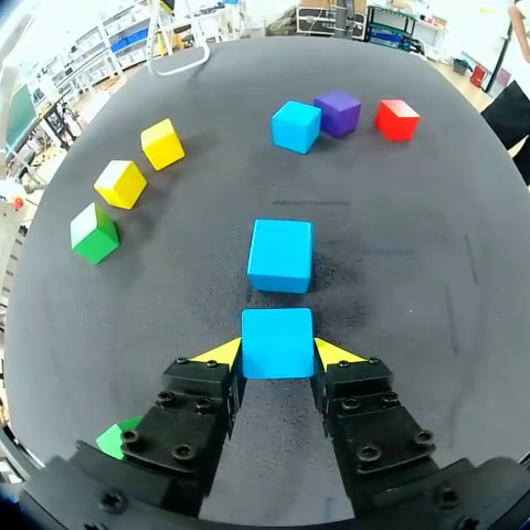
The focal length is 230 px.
In reality, the blue cube at (277, 336) is 3.0 cm wide.
The depth at the blue cube at (277, 336) is 9.5 cm.
Taking depth into account, the yellow cube at (162, 148) and the red cube at (398, 120) are 20.5 cm apart.
